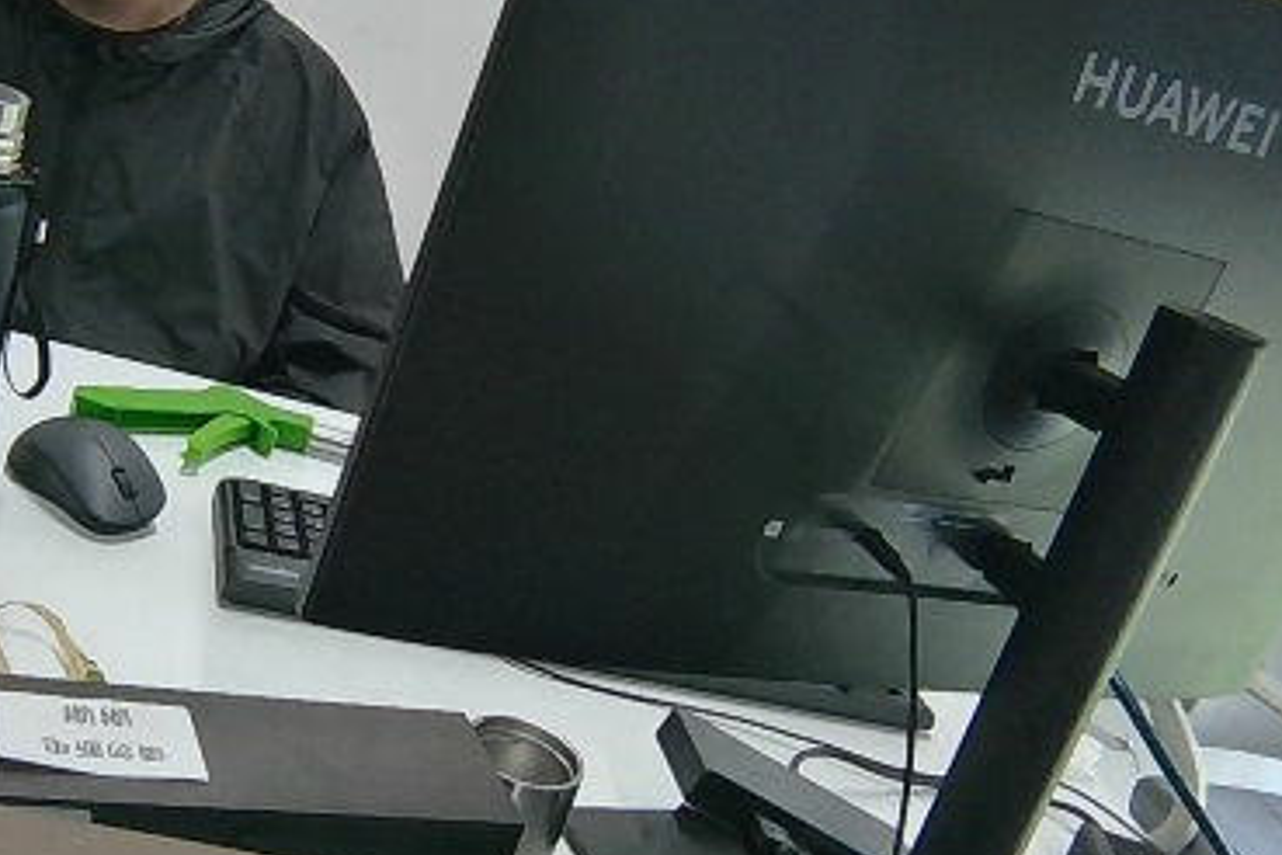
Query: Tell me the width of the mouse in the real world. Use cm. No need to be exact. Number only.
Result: 6
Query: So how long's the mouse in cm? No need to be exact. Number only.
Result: 9
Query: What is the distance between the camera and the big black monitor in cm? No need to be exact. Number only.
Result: 55
